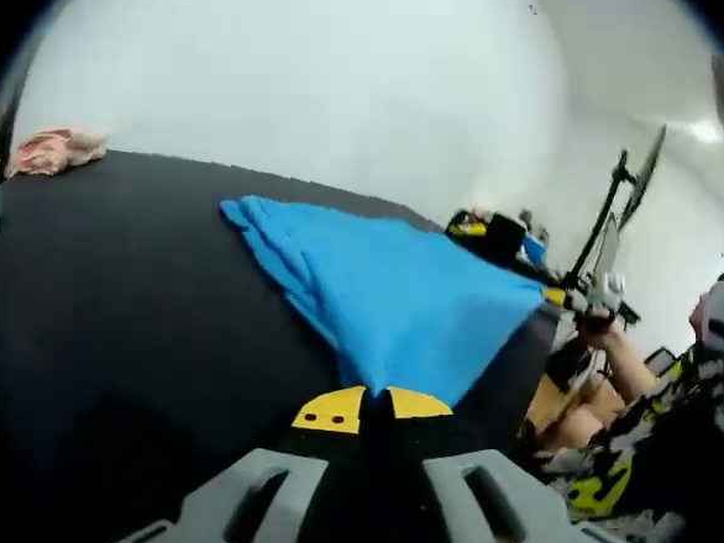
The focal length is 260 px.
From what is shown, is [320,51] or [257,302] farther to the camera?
[320,51]

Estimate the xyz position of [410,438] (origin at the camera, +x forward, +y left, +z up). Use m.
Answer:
(0.069, -0.015, -0.053)

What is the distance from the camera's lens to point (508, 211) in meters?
1.73

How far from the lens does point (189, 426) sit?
7.2 centimetres

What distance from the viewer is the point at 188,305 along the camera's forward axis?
0.12 m

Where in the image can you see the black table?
(122, 296)

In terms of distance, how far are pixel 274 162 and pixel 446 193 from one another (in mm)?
807

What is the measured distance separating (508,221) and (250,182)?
0.69 m

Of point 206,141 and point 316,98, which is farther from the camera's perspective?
point 316,98

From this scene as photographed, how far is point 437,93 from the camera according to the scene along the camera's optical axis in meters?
0.76

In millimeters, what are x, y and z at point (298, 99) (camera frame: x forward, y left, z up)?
(538, 164, 428)

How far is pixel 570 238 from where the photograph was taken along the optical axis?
1.78 m

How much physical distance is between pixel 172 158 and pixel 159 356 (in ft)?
1.74

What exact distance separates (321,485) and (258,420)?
2.10 inches

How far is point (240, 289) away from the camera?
0.534 ft

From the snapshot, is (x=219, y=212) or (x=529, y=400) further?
(x=219, y=212)

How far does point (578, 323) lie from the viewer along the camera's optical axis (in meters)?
0.38

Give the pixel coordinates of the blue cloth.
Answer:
(394, 296)

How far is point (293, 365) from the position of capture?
12.9 cm
